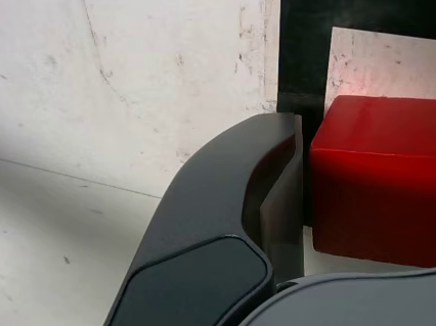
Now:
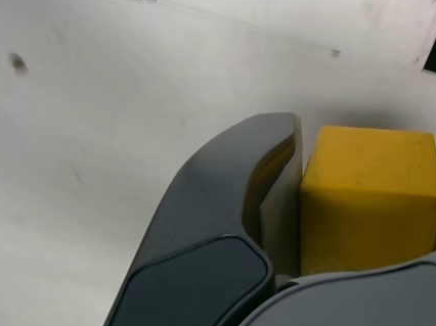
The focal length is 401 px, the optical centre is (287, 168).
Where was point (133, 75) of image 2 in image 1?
[22, 224]
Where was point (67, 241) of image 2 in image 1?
out of view
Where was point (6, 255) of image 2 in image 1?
out of view
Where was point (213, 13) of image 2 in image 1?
[57, 173]
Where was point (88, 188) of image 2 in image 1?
[34, 309]
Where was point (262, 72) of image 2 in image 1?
[121, 222]
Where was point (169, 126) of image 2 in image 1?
[68, 265]
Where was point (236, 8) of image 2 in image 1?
[73, 168]
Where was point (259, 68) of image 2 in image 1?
[117, 219]
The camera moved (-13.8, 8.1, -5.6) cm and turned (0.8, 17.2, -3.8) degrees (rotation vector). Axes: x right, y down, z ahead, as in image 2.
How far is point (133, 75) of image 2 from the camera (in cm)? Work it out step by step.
In image 1: (22, 224)
Lens distortion: small
With the camera's turn undone = (22, 224) rotated by (-0.8, -17.2, 3.8) degrees = (-208, 220)
Parallax in x = -208 - 133 = -341 px
Pixels from centre = -208 - 287 = -495 px
Depth = (focal length * move right - pixels from centre * move ahead) / parallax = (401 * (-13.8) - (-495) * (-5.6)) / (-341) = (-5533.8 - 2772) / (-341) = -8305.8 / (-341) = 24.4 cm
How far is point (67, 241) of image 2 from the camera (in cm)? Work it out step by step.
In image 1: out of view, so can't triangulate
Depth by eye ≈ 31.2 cm
